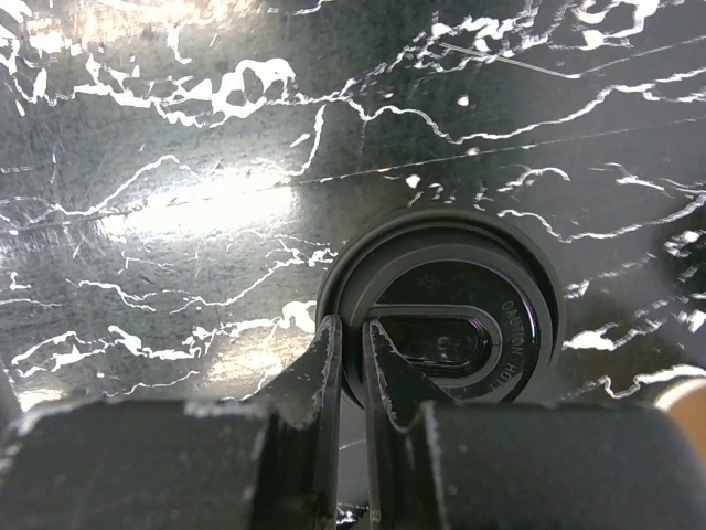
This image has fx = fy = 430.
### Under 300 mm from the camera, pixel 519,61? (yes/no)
yes

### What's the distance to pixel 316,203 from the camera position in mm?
approximately 239 mm

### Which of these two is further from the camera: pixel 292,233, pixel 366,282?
pixel 292,233

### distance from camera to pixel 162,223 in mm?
approximately 237 mm

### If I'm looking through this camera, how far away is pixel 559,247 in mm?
approximately 254 mm

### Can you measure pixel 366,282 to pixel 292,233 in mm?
approximately 117 mm

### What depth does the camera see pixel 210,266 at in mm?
approximately 245 mm

